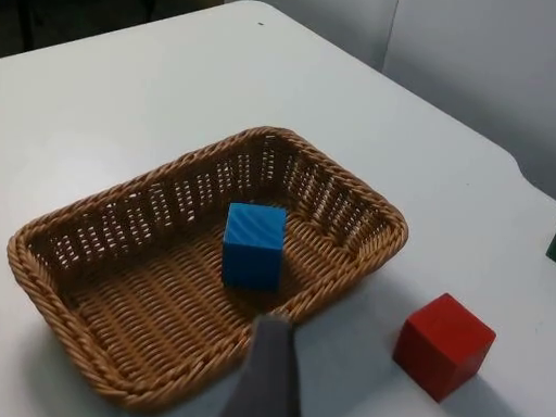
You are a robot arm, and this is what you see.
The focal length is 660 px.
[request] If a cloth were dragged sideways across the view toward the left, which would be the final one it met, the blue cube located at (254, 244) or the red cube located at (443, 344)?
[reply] the blue cube
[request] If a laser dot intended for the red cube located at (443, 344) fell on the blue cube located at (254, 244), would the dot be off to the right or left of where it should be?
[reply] left
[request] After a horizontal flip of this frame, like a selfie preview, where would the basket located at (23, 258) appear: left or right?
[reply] right
